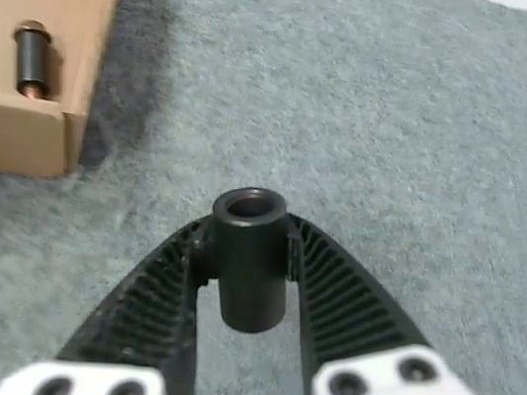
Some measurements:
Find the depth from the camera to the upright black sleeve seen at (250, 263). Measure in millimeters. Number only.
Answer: 120
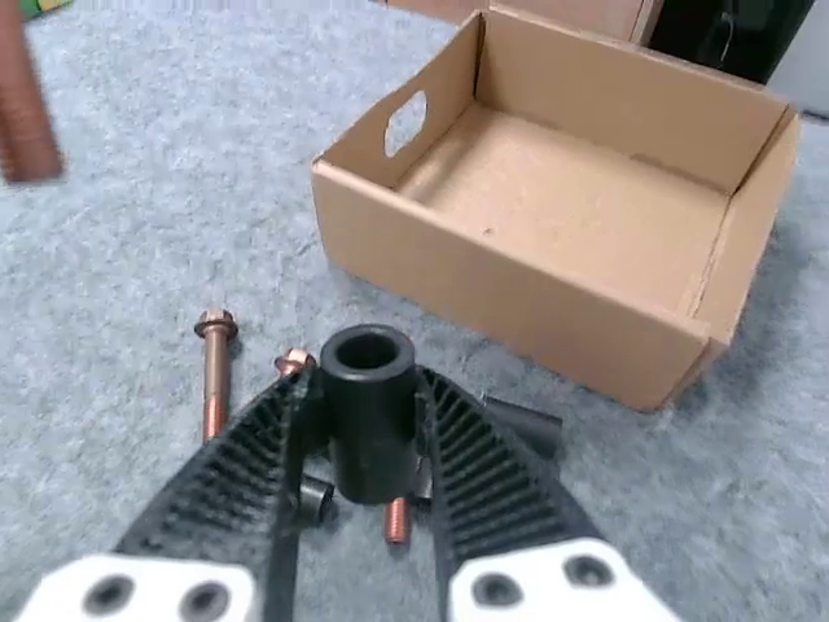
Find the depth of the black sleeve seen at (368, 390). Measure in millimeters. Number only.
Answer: 122
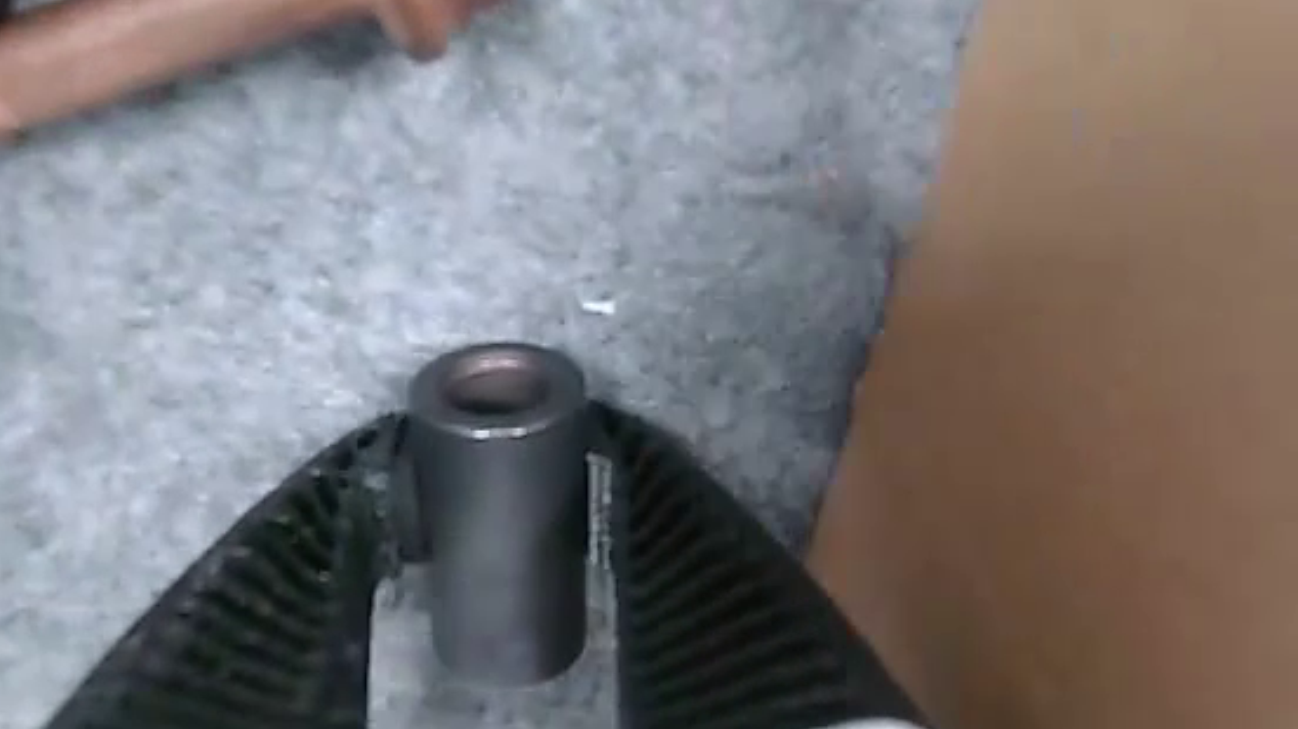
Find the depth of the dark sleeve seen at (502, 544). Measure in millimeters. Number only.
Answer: 107
